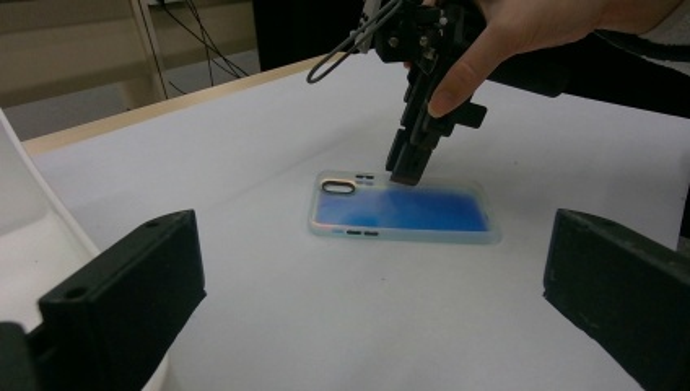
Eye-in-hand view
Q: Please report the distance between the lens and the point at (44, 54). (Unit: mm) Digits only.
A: 1336
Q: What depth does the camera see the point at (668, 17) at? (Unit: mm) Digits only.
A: 235
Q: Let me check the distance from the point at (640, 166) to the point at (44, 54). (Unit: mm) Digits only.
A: 1818
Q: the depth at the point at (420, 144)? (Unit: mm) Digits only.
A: 280
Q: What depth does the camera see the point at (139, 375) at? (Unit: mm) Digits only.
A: 65
